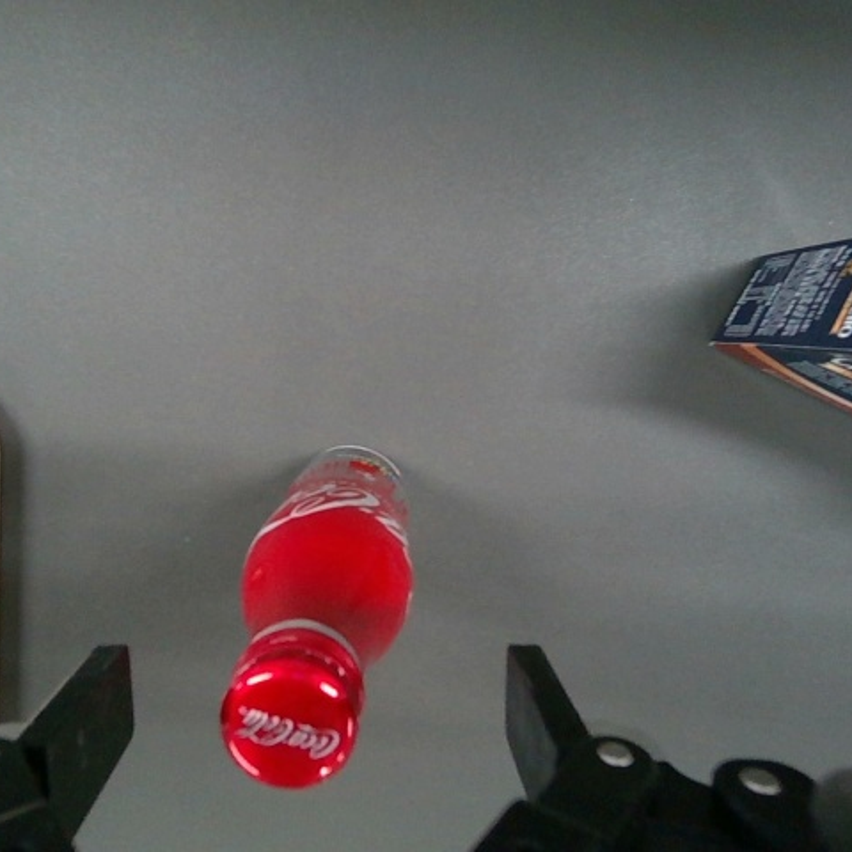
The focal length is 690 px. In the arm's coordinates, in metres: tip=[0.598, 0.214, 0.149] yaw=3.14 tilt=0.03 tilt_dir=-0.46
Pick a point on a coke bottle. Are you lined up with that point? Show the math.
Coke bottle: at (320, 613)
Going straight down, the gripper lands at: (311, 661)
Offset right in the picture ≈ 0.001 m
Offset up in the picture ≈ 0.010 m
Picture right, in the arm's axes = (cos(yaw), sin(yaw)) = (cos(3.14), sin(3.14)) = (-1.000, 0.002)
Picture up, in the arm's axes = (-sin(yaw), cos(yaw)) = (-0.002, -1.000)
Move = offset right * picture right + offset up * picture up = 0.001 * (-1.000, 0.002) + 0.010 * (-0.002, -1.000) = (-0.001, -0.010) m
Goal = tip + move = (0.598, 0.214) + (-0.001, -0.010) = (0.597, 0.204) m
Length of the move = sqrt((-0.001)^2 + (-0.010)^2) = 0.010 m
Lined up (within 0.02 m)? 0.010 < 0.02, so yes
